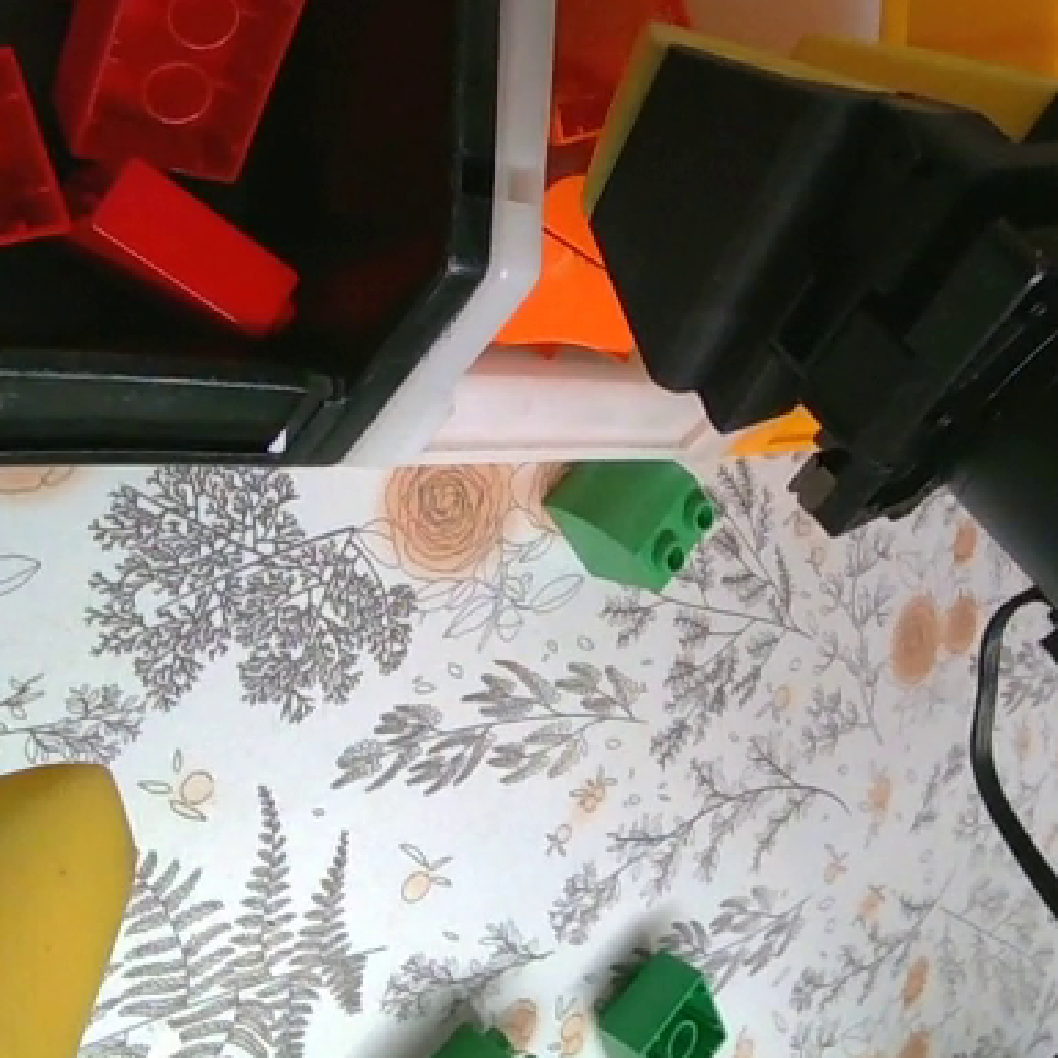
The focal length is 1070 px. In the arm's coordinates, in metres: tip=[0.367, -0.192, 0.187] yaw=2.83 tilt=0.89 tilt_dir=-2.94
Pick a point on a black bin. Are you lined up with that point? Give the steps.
Black bin: at (133, 413)
Spot straight below the gripper: (23, 564)
Error right in the picture ≈ 0.008 m
Error up in the picture ≈ 0.030 m
Picture right, in the arm's axes = (cos(yaw), sin(yaw)) = (cos(2.83), sin(2.83)) = (-0.952, 0.307)
Picture up, in the arm's axes = (-sin(yaw), cos(yaw)) = (-0.307, -0.952)
Move = error right · picture right + error up · picture up = 0.008 · (-0.952, 0.307) + 0.030 · (-0.307, -0.952) = (-0.017, -0.026) m
Goal = tip + move = (0.367, -0.192) + (-0.017, -0.026) = (0.350, -0.218) m
Length of the move = √((-0.017)² + (-0.026)²) = 0.031 m
Lined up (within 0.02 m)? 0.031 ≥ 0.02, so no
